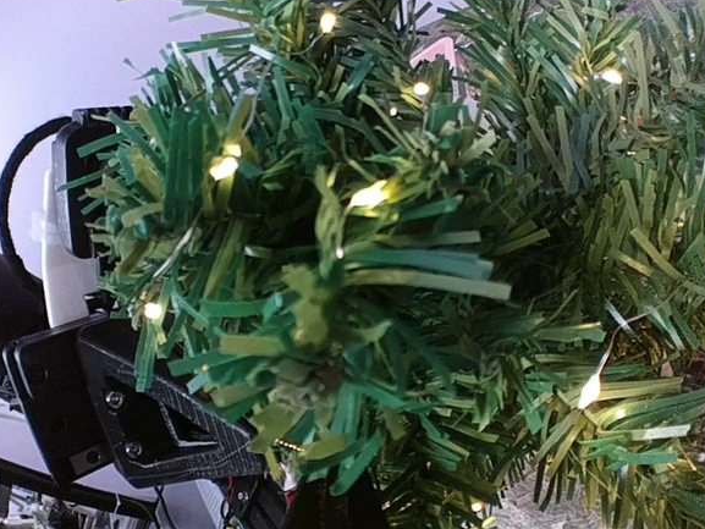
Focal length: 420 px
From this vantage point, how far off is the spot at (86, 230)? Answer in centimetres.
13.0
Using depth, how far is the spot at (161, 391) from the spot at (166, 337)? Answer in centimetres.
4.9
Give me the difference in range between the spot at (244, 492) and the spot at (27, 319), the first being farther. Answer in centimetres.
28.4
